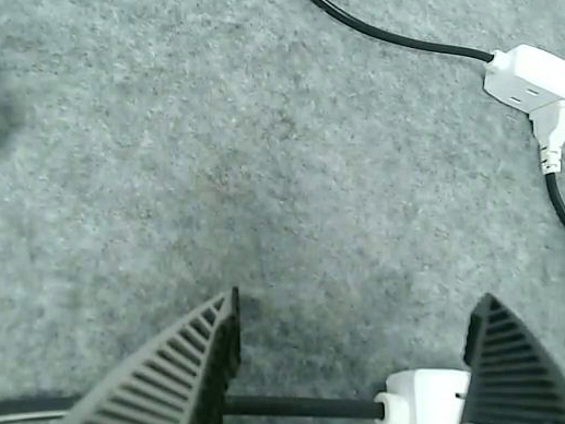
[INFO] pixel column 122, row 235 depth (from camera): 162 millimeters
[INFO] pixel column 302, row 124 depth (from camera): 212 millimeters
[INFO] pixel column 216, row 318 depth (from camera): 107 millimeters
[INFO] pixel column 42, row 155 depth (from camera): 161 millimeters
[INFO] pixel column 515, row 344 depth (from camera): 96 millimeters
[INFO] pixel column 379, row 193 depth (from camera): 216 millimeters
